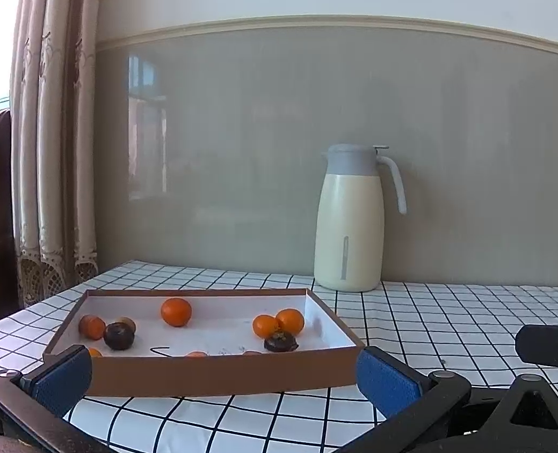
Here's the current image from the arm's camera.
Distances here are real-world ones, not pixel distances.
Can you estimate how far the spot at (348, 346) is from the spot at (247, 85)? 62.3 centimeters.
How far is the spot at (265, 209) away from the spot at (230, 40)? 39.7 centimeters.
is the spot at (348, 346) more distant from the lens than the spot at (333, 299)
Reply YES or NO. NO.
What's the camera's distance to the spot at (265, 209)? 87.5 centimeters.
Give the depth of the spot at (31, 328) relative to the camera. 48.0 centimeters.
